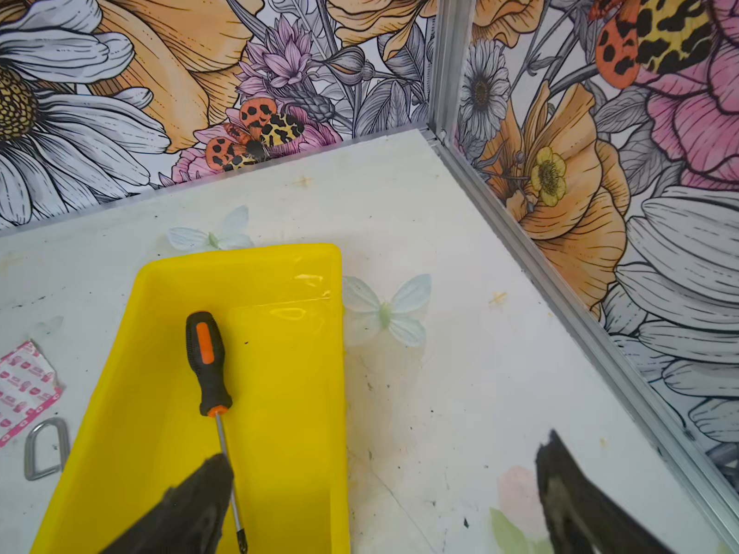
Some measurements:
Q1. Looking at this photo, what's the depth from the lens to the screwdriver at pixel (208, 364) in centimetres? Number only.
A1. 28.2

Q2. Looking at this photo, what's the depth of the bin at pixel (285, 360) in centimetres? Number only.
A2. 30.5

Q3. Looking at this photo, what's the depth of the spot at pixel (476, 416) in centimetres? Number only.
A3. 26.7

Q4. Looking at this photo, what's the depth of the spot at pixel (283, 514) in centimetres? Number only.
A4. 23.4

